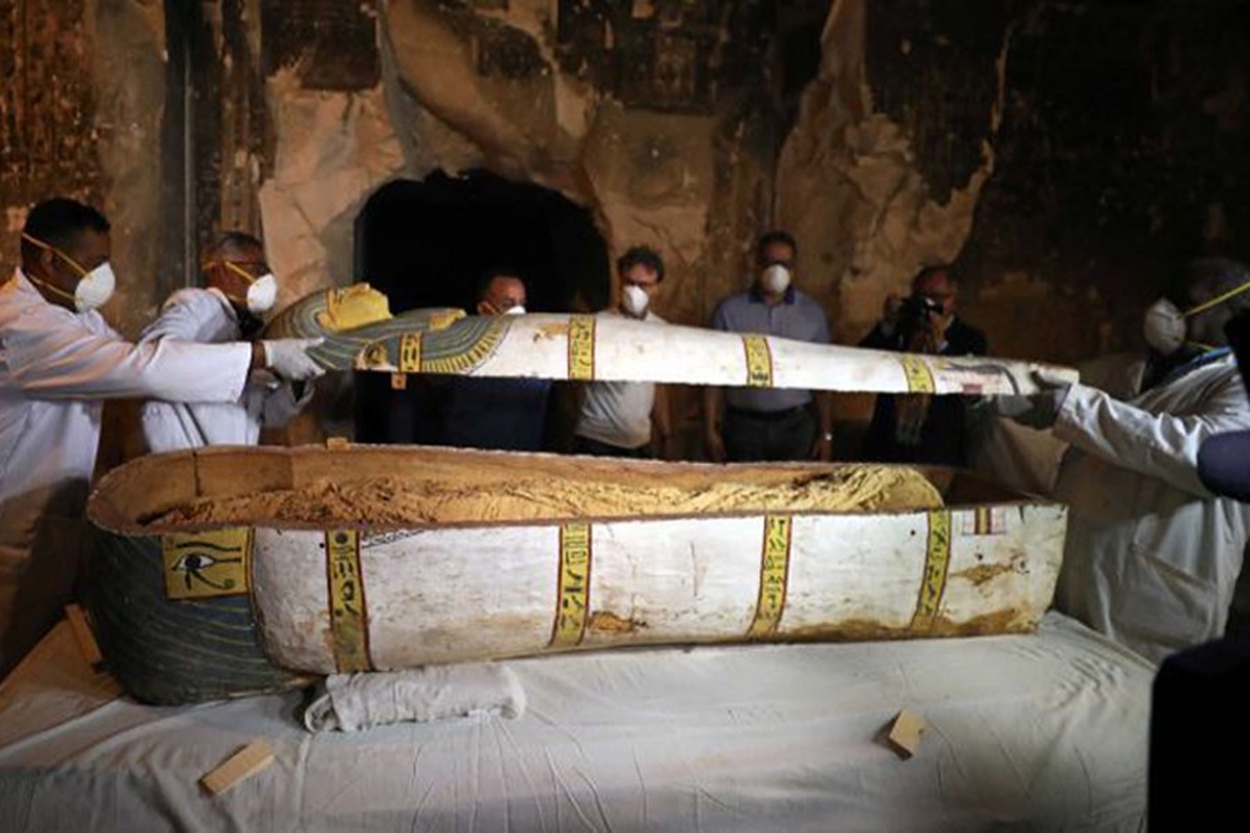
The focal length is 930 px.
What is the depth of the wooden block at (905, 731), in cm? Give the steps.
Edges: (918, 714), (899, 755)
Actual span ≈ 11.5 cm
Span in pixels = sqrt((918 - 899)^2 + (755 - 714)^2) = 45 px
Distance = focal length * actual span / span in pixels = 930 * 11.5 / 45 = 237.7 cm
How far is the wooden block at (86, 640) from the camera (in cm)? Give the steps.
Edges: (71, 604), (96, 668)
Actual span ≈ 19.6 cm
Span in pixels = sqrt((96 - 71)^2 + (668 - 604)^2) = 69 px
Distance = focal length * actual span / span in pixels = 930 * 19.6 / 69 = 264.2 cm
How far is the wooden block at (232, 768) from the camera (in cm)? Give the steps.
Edges: (202, 789), (271, 746)
Actual span ≈ 17.9 cm
Span in pixels = sqrt((271 - 202)^2 + (789 - 746)^2) = 81 px
Distance = focal length * actual span / span in pixels = 930 * 17.9 / 81 = 205.5 cm
